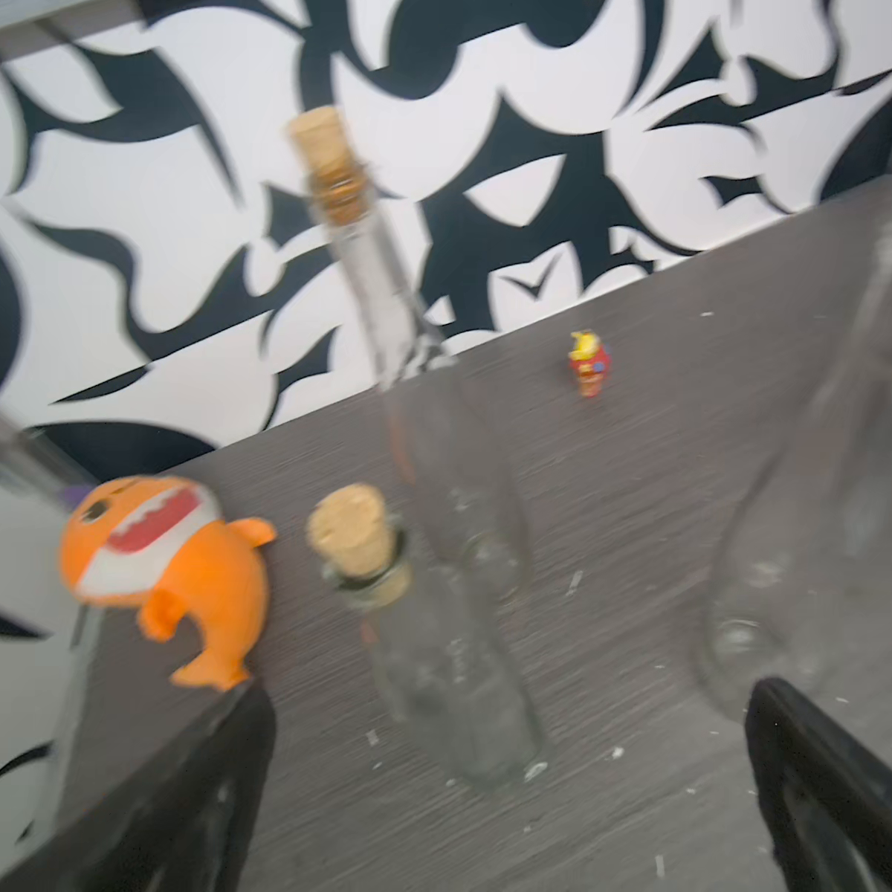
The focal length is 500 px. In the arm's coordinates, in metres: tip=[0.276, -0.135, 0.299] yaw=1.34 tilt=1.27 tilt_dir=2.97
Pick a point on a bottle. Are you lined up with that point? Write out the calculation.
Bottle: at (420, 376)
Where the gripper would land if lowered vertically: (592, 888)
Error right in the picture ~ -0.054 m
Error up in the picture ~ 0.174 m
Picture right, in the arm's axes = (cos(yaw), sin(yaw)) = (cos(1.34), sin(1.34)) = (0.229, 0.973)
Picture up, in the arm's axes = (-sin(yaw), cos(yaw)) = (-0.973, 0.229)
Move = error right * picture right + error up * picture up = -0.054 * (0.229, 0.973) + 0.174 * (-0.973, 0.229) = (-0.182, -0.013) m
Target = tip + move = (0.276, -0.135) + (-0.182, -0.013) = (0.094, -0.148) m
Length of the move = sqrt((-0.182)**2 + (-0.013)**2) = 0.182 m
Lined up (within 0.02 m)? 0.182 >= 0.02, so no
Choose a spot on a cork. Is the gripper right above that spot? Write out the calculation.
Cork: at (316, 131)
Where the gripper would land if lowered vertically: (592, 888)
Error right in the picture ~ -0.061 m
Error up in the picture ~ 0.178 m
Picture right, in the arm's axes = (cos(yaw), sin(yaw)) = (cos(1.34), sin(1.34)) = (0.229, 0.973)
Picture up, in the arm's axes = (-sin(yaw), cos(yaw)) = (-0.973, 0.229)
Move = error right * picture right + error up * picture up = -0.061 * (0.229, 0.973) + 0.178 * (-0.973, 0.229) = (-0.187, -0.019) m
Target = tip + move = (0.276, -0.135) + (-0.187, -0.019) = (0.089, -0.154) m
Length of the move = sqrt((-0.187)**2 + (-0.019)**2) = 0.188 m
Lined up (within 0.02 m)? 0.188 >= 0.02, so no
